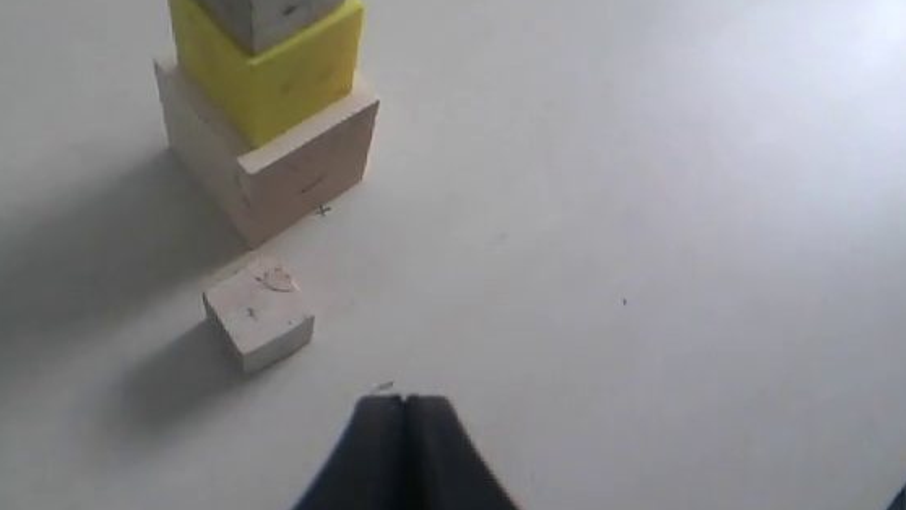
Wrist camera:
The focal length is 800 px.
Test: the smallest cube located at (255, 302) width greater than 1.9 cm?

yes

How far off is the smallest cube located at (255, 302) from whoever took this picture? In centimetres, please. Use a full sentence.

From where the picture was taken, the smallest cube located at (255, 302) is about 38.2 cm away.

